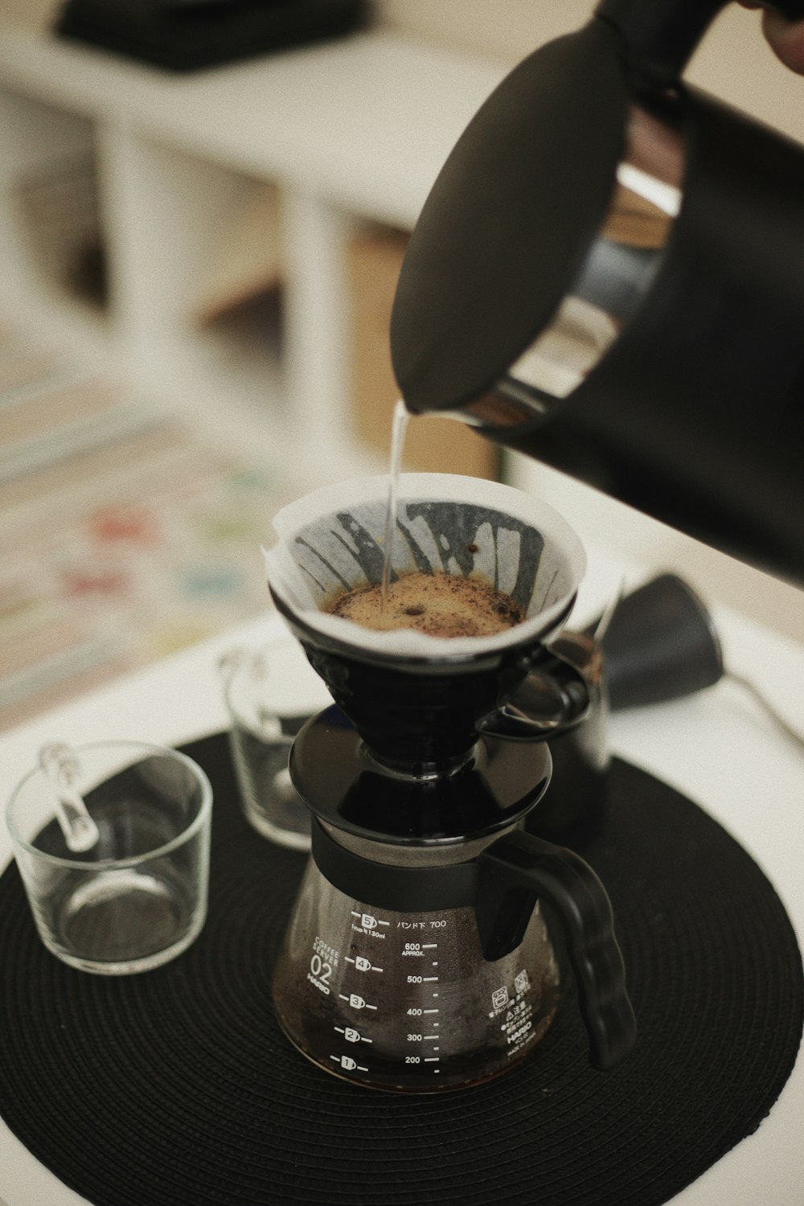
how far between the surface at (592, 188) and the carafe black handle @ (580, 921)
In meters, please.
0.250
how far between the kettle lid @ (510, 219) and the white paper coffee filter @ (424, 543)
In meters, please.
0.148
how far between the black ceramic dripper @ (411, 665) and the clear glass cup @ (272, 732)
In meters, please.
0.283
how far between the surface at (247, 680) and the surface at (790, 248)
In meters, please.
0.410
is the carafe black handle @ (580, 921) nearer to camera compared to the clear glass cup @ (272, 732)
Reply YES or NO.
YES
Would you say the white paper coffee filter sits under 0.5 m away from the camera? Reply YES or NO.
NO
